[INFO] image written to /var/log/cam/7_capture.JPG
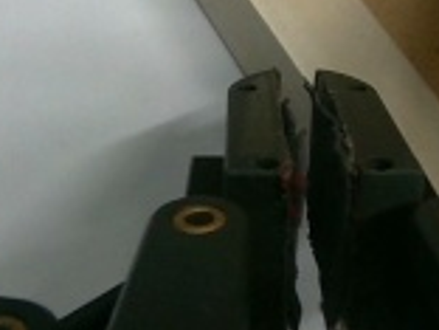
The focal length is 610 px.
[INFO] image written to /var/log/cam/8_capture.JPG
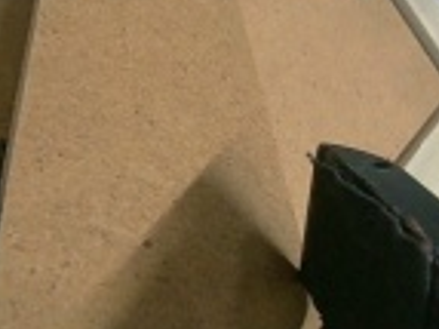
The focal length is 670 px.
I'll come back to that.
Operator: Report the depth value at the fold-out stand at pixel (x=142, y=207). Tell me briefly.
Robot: Roughly 9.4 centimetres.
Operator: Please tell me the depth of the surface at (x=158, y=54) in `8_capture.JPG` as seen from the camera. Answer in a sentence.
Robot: The depth is 12.0 centimetres.
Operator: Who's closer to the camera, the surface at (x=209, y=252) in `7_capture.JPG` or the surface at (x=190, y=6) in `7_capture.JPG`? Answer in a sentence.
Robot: It looks like the surface at (x=209, y=252) in `7_capture.JPG` is nearer.
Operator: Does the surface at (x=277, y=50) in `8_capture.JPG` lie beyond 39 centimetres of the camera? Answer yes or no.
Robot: no
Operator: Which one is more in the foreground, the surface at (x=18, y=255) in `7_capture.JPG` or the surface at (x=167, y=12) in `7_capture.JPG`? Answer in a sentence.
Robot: The surface at (x=18, y=255) in `7_capture.JPG` is closer to the camera.
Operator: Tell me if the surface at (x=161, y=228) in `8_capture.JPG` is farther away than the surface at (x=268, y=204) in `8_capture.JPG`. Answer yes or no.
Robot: no
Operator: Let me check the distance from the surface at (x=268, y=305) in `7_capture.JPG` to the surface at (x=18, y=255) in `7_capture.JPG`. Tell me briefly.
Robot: Roughly 5.1 centimetres.
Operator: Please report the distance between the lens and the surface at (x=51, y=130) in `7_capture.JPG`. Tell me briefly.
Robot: Somewhere near 12.0 centimetres.
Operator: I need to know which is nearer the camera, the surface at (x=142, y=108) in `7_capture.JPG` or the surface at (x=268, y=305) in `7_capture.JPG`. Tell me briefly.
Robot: Looks like the surface at (x=268, y=305) in `7_capture.JPG`.
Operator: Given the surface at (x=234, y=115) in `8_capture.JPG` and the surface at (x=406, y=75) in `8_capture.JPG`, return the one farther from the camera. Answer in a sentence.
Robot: The surface at (x=406, y=75) in `8_capture.JPG` is further.
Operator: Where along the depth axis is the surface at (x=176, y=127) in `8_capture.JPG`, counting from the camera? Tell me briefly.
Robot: 10.9 centimetres, roughly.
